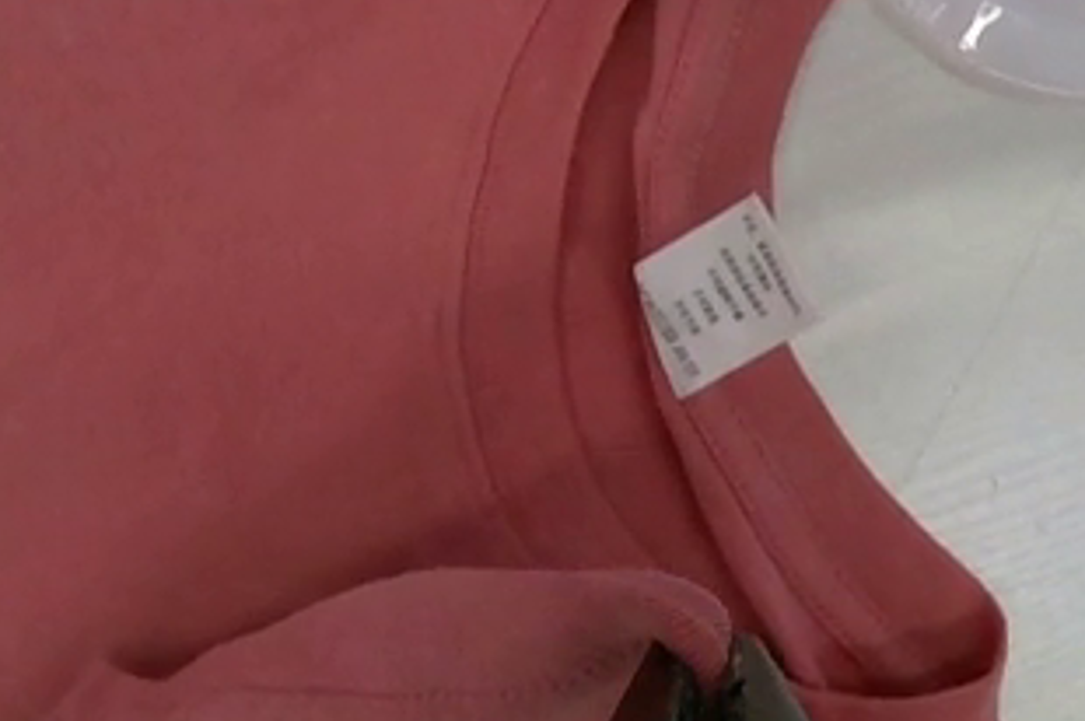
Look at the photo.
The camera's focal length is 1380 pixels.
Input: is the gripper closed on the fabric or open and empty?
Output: closed, pinching the fabric
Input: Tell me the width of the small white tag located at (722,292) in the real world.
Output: 3.0 cm
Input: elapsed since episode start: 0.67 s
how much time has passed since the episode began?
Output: 0.67 s have passed since the episode began.
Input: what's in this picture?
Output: A dark gripper pinches a fold of a reddish-pink garment with a white printed label at its neckline, lying on a pale surface.
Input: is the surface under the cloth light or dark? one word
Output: Light
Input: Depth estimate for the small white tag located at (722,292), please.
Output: 25.1 cm
